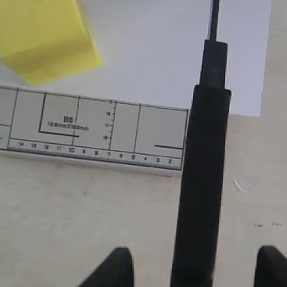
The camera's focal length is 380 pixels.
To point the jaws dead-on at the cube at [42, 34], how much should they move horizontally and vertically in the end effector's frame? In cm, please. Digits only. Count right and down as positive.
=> [-10.1, -6.7]
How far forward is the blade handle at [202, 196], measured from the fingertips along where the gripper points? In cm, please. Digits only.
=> 5.7
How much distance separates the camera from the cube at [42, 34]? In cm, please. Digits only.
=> 26.3
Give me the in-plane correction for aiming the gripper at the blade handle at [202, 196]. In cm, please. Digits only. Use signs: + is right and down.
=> [0.4, -0.1]
